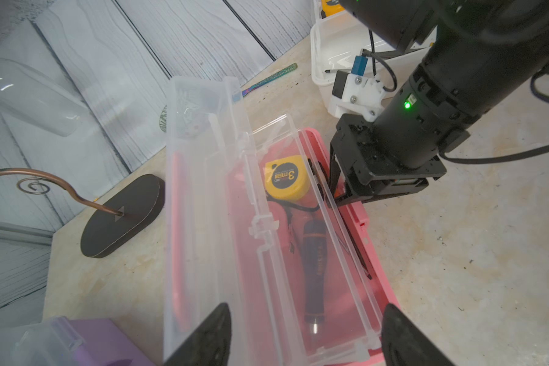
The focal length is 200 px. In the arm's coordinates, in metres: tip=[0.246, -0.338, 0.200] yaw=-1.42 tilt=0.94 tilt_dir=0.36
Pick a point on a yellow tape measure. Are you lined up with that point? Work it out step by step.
Yellow tape measure: at (289, 179)
Going straight down, the gripper lands at: (340, 300)
Error right in the picture ≈ -0.038 m
Error up in the picture ≈ 0.122 m
Picture right, in the arm's axes = (cos(yaw), sin(yaw)) = (cos(-1.42), sin(-1.42)) = (0.150, -0.989)
Picture up, in the arm's axes = (-sin(yaw), cos(yaw)) = (0.989, 0.150)
Move = error right × picture right + error up × picture up = -0.038 × (0.150, -0.989) + 0.122 × (0.989, 0.150) = (0.115, 0.056) m
New position = tip + move = (0.246, -0.338) + (0.115, 0.056) = (0.361, -0.282) m
Length of the move = √(0.115² + 0.056²) = 0.128 m
Lined up (within 0.02 m)? 0.128 ≥ 0.02, so no
